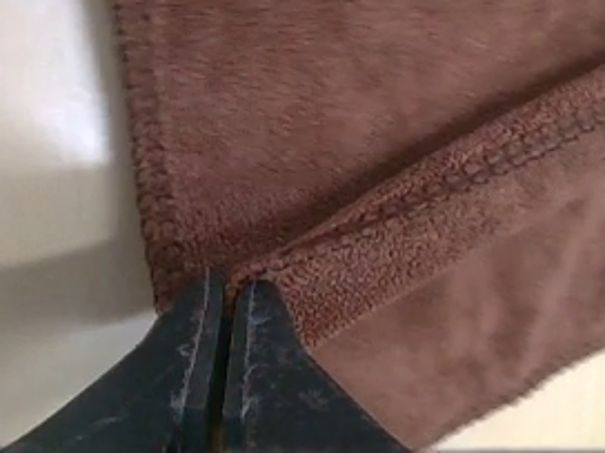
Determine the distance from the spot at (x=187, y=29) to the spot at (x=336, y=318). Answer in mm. Close to 69mm.
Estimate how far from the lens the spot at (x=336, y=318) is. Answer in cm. Maybe 18.2cm.
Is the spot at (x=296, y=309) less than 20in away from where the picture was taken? Yes
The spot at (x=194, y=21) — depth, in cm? It's 15.3cm away.
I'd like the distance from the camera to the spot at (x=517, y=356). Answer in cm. It's 22.6cm away.
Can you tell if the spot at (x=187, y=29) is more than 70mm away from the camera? Yes
